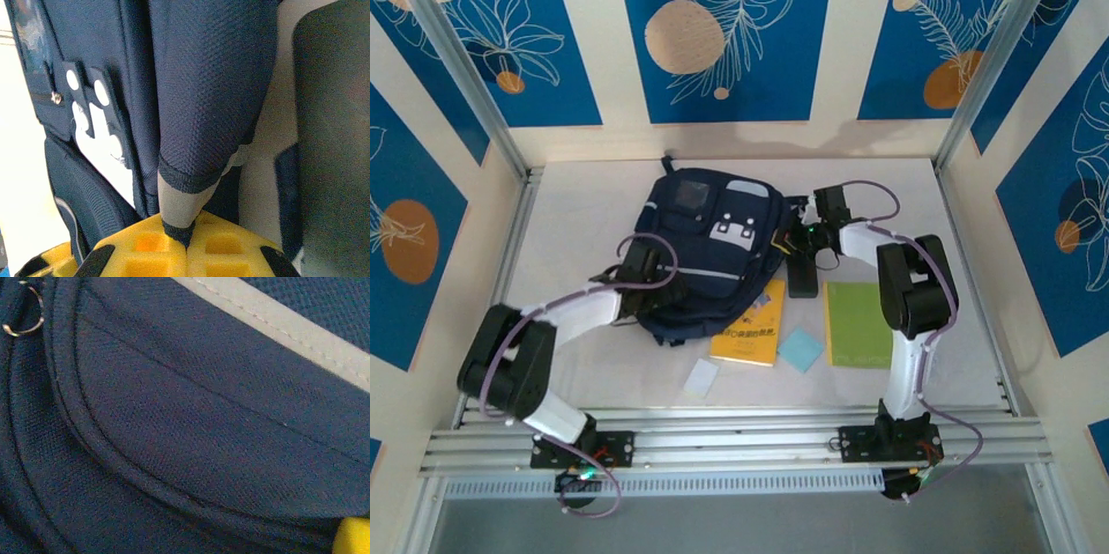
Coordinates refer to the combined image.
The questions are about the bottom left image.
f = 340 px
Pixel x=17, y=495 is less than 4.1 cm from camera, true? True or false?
false
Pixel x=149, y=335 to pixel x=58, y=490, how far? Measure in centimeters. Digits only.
4.6
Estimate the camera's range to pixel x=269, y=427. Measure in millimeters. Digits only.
87
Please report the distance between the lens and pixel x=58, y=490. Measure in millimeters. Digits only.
86
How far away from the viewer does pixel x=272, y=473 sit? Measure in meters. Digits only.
0.086
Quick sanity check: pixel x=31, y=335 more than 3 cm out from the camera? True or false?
true
